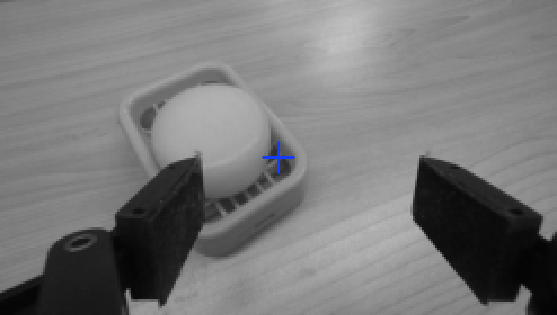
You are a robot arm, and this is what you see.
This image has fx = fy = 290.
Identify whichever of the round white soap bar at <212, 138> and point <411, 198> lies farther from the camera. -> point <411, 198>
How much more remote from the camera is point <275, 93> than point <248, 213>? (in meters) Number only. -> 0.088
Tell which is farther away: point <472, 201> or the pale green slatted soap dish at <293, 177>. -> pale green slatted soap dish at <293, 177>
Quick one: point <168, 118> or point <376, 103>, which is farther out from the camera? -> point <376, 103>
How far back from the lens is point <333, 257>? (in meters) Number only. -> 0.169
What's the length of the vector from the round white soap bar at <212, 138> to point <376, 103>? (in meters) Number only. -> 0.148
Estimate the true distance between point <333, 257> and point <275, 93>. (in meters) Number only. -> 0.136
